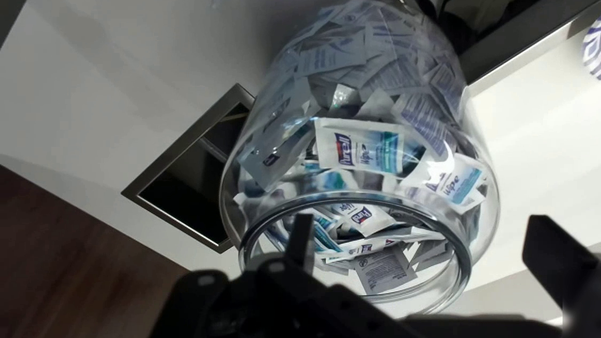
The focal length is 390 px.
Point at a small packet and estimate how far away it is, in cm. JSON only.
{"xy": [366, 140], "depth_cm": 26.0}
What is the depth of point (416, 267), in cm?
36.5
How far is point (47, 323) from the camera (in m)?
0.529
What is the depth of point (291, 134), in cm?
27.2
